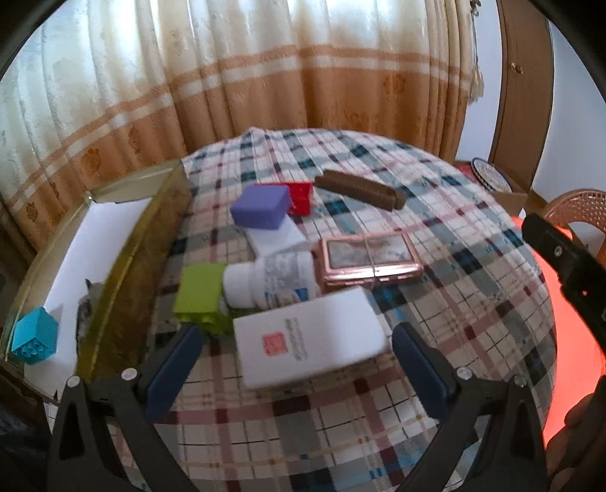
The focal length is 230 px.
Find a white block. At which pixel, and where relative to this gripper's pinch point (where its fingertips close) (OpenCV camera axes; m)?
(277,238), offset (-0.014, -0.050, 0.042)

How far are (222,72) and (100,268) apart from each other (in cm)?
49.2

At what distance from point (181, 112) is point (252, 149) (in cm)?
31.1

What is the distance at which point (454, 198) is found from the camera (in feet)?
0.660

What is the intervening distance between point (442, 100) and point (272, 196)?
2.452 ft

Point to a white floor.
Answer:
[125, 235]

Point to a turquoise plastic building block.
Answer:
(34, 337)

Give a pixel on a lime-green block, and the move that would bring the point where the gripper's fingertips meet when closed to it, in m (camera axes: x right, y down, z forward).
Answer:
[201, 297], offset (-0.057, -0.011, 0.001)

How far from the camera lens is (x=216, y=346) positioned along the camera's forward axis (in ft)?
0.462

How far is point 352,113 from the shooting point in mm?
592

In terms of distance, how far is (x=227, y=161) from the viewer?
322 mm

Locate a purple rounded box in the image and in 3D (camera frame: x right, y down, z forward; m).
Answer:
[260, 206], at (-0.027, -0.039, 0.170)

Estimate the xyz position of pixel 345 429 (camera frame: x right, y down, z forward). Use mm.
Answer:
(26, 90, 96)

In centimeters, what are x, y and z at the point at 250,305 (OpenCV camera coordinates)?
(-2.8, 2.9, 13.9)

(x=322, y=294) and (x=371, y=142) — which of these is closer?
(x=322, y=294)

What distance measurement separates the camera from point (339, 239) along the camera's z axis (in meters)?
0.172

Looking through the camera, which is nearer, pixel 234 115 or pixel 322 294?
pixel 322 294

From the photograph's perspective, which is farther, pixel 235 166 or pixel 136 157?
pixel 136 157

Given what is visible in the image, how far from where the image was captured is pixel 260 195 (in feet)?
0.592

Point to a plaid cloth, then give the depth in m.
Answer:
(436,235), 0.181 m

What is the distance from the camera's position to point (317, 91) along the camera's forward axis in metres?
0.479

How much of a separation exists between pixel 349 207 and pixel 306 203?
0.047 metres

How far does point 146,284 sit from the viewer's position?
158 millimetres
